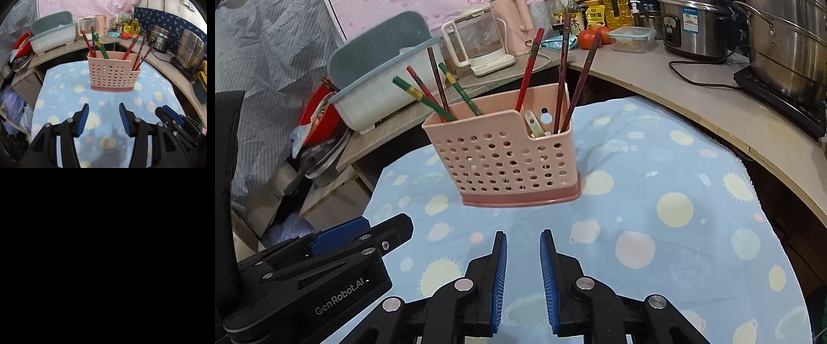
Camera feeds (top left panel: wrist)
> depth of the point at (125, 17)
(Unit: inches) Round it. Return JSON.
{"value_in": 33}
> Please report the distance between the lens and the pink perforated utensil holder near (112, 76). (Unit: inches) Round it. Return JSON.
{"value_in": 11}
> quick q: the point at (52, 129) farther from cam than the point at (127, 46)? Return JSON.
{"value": false}
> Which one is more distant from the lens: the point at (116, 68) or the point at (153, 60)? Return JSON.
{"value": "point at (153, 60)"}
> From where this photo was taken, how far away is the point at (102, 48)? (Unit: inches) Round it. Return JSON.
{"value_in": 7}
